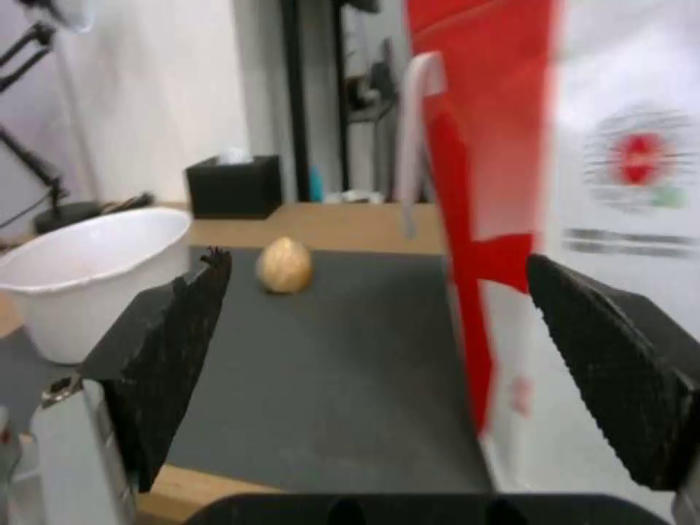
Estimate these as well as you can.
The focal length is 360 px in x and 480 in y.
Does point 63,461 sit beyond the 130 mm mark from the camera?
No
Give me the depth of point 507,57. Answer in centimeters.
19.9 cm
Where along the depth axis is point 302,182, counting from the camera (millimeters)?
1071 mm
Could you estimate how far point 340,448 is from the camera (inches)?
12.9 in
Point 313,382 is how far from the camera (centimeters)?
39.9 cm
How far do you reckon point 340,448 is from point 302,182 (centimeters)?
81.6 cm
